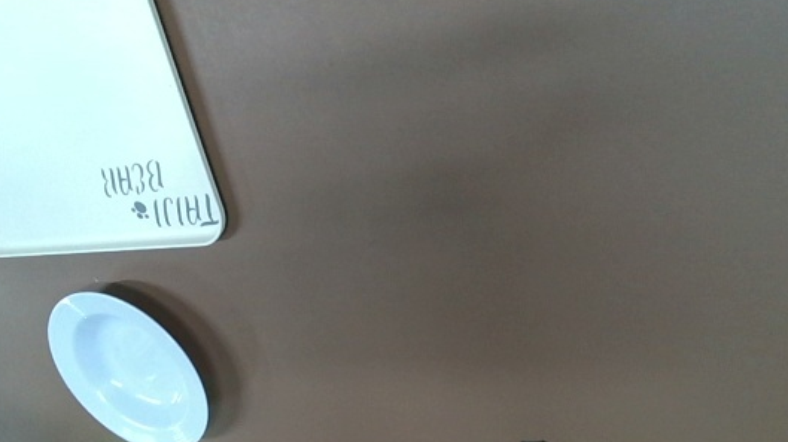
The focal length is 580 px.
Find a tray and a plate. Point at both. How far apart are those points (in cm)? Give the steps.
Tray: pixel (52, 124), depth ≈ 56.2 cm
Plate: pixel (125, 369), depth ≈ 67.9 cm
Offset in the image plane ≈ 26.8 cm
Depth offset = 67.9 - 56.2 = 11.7 cm
Total distance = √(offset in the image plane² + depth offset²) = √(26.8² + 11.7²) = 29.2 cm
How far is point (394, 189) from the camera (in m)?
0.460
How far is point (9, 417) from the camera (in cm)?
86.7
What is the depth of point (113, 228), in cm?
59.5
